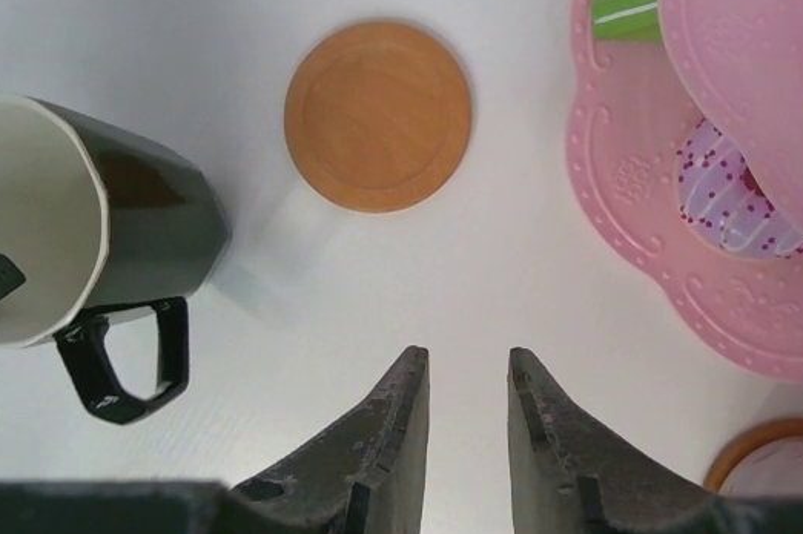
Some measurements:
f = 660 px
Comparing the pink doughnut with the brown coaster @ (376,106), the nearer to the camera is the pink doughnut.
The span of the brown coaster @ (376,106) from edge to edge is 9 cm.
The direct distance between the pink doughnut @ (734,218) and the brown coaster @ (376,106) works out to 17 cm.
